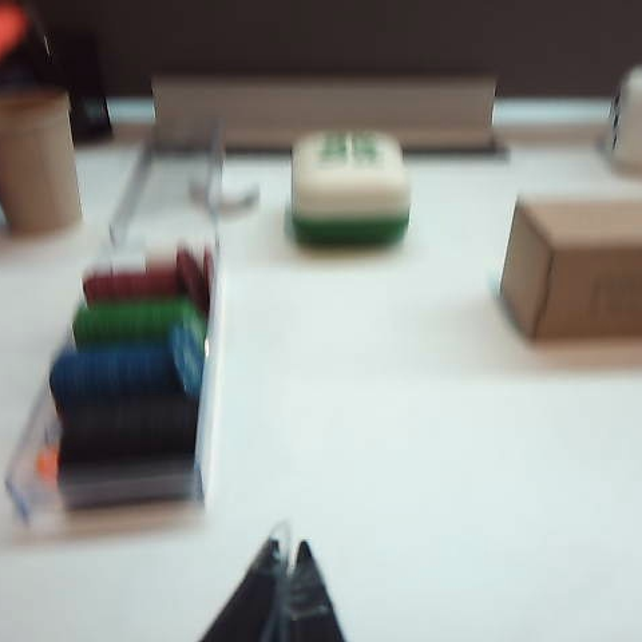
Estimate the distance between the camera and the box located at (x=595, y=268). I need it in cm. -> 32.5
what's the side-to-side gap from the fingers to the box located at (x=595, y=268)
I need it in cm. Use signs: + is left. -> -14.1
